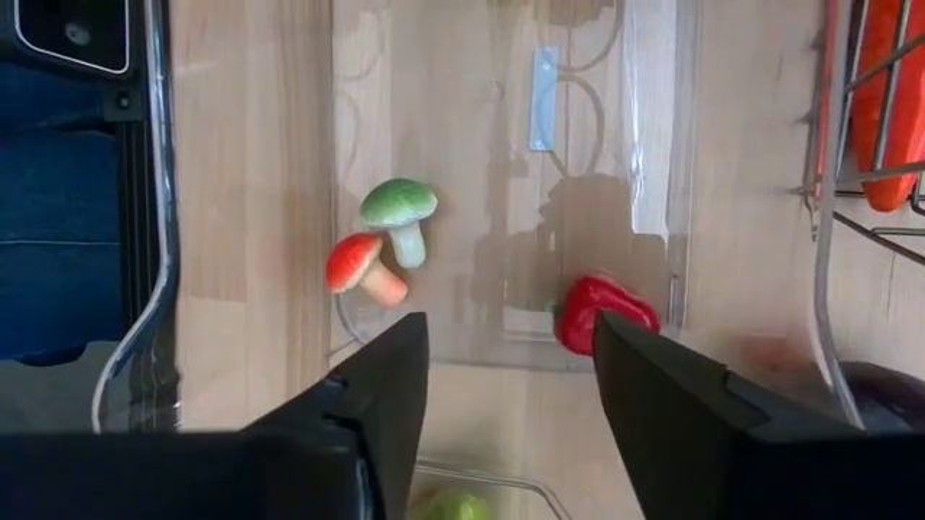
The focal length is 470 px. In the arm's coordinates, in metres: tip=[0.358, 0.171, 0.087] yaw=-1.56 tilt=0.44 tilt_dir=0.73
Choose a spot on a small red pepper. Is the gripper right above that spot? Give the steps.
Small red pepper: pixel (596, 295)
Going straight down, the gripper lands at: (548, 300)
Error right in the image ≈ 0.019 m
Error up in the image ≈ 0.005 m
Image right, in the arm's axes = (cos(yaw), sin(yaw)) = (cos(-1.56), sin(-1.56)) = (0.011, -1.000)
Image up, in the arm's axes = (-sin(yaw), cos(yaw)) = (1.000, 0.011)
Move = error right · image right + error up · image up = 0.019 · (0.011, -1.000) + 0.005 · (1.000, 0.011) = (0.005, -0.019) m
New position = tip + move = (0.358, 0.171) + (0.005, -0.019) = (0.363, 0.152) m
Length of the move = √(0.005² + (-0.019)²) = 0.01965 m
Lined up (within 0.02 m)? 0.01965 < 0.02, so yes
